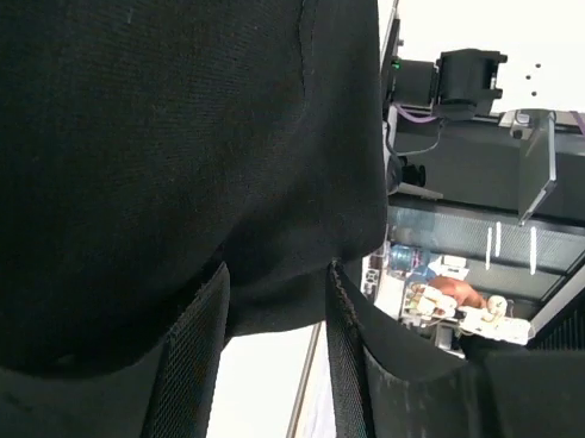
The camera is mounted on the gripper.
Between pixel (x=286, y=56) and pixel (x=495, y=429), the lens is nearest to pixel (x=495, y=429).
Straight-line distance, pixel (x=286, y=56) to pixel (x=495, y=429): 12.9 cm.
From the camera's viewpoint, the farther of pixel (x=410, y=291) and pixel (x=19, y=325) is pixel (x=410, y=291).
Going straight from pixel (x=410, y=291) to pixel (x=19, y=325) covers 111.1 cm.
The segment joining pixel (x=53, y=244) and pixel (x=571, y=102) has a length of 63.9 cm.
Out of pixel (x=53, y=244) and pixel (x=571, y=102), the one further from the camera is pixel (x=571, y=102).
